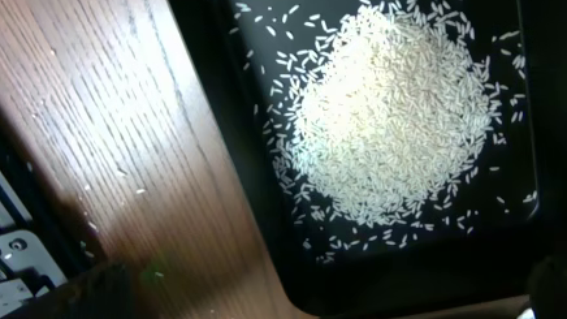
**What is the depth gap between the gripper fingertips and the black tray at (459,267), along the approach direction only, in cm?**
15.4 cm

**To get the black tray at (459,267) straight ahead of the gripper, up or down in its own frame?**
down

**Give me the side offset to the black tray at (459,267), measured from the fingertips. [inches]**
3.7 in right

